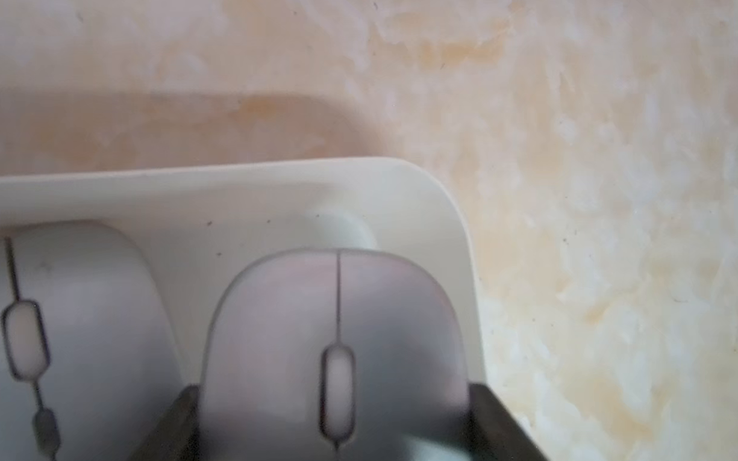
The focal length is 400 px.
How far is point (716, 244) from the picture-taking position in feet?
0.889

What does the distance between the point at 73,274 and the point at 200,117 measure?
0.189 feet

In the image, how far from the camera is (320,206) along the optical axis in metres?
0.141

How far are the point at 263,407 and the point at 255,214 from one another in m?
0.064

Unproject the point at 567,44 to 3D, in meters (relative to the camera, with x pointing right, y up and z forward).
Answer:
(0.105, 0.094, 0.219)

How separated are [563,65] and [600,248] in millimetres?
90

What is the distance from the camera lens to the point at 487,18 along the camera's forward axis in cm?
19.1

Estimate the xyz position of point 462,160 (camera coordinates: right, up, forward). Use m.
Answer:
(0.039, 0.029, 0.178)

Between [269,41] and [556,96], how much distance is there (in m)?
0.150

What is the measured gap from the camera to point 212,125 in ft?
0.414

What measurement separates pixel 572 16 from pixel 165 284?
237 millimetres

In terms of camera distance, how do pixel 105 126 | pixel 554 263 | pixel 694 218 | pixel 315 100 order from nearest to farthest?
pixel 105 126, pixel 315 100, pixel 554 263, pixel 694 218

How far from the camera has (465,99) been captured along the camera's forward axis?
0.181 m

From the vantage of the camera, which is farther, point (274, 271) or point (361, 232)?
point (361, 232)

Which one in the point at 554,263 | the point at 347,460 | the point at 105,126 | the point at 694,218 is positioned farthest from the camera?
the point at 694,218

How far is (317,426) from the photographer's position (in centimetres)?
8.2

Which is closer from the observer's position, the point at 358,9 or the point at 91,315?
the point at 91,315

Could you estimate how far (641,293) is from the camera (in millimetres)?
230

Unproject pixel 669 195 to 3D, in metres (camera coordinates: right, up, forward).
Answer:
(0.170, 0.021, 0.251)

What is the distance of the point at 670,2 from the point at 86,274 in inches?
13.99

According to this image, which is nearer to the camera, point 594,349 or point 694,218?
point 594,349

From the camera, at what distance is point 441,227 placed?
0.420 feet

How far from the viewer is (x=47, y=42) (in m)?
0.104
